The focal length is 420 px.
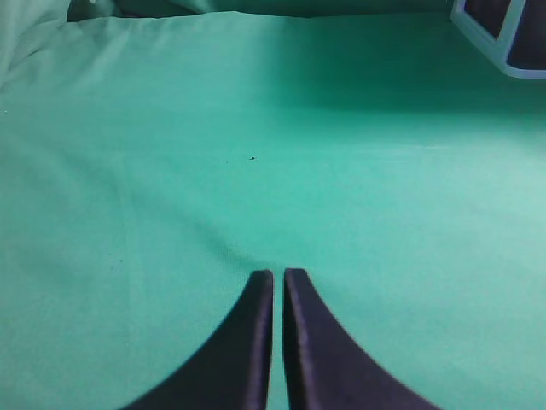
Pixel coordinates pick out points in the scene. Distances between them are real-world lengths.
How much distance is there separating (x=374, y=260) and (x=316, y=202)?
70 millimetres

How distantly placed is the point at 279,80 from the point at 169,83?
0.431 ft

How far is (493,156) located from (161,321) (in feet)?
1.04

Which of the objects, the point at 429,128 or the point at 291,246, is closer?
the point at 291,246

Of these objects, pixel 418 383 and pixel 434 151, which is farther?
pixel 434 151

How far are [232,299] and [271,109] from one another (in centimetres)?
24.9

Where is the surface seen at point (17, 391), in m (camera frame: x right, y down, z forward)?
(-0.129, 0.099, 0.210)

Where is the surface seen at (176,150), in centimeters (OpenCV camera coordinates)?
(-9.2, -3.9, 38.7)

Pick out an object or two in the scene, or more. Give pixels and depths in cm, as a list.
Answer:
- cabinet (503, 38): 48.0 cm
- desk (171, 171): 36.1 cm

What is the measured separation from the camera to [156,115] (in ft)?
1.44

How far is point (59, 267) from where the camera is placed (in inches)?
10.83

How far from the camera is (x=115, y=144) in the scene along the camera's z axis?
0.39 m

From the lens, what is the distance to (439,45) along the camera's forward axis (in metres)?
0.61

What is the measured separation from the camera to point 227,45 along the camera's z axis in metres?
0.59

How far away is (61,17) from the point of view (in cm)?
59.8

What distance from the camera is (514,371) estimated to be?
22.0 centimetres

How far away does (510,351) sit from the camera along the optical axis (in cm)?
22.9
